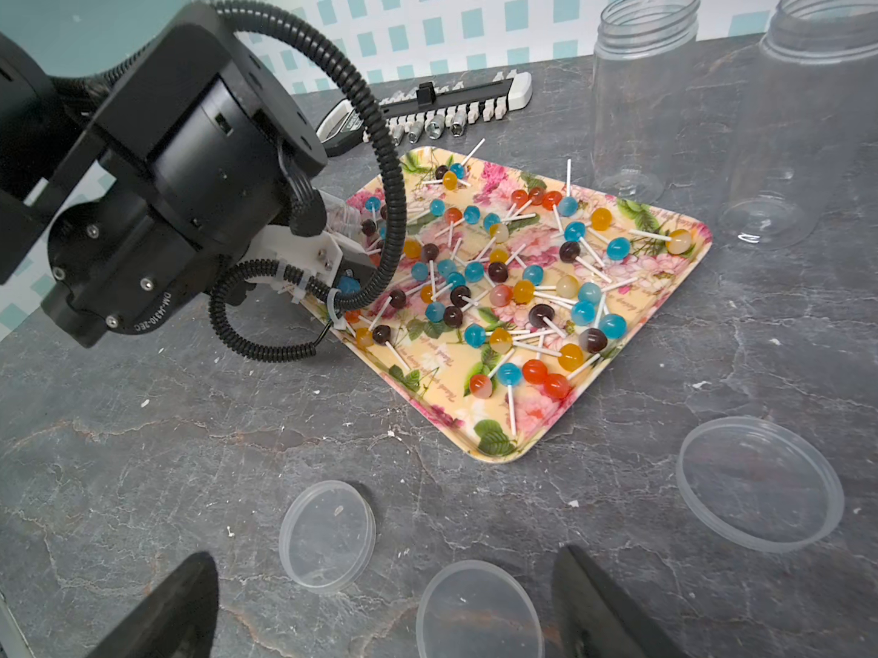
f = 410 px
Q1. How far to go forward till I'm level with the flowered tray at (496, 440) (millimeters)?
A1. About 129 mm, forward only.

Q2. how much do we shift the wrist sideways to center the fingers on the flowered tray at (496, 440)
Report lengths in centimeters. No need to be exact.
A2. That's 7 cm right.

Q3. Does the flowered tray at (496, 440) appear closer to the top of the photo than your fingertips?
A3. Yes.

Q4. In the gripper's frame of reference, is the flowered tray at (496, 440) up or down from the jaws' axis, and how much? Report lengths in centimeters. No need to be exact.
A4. It's 6 cm down.

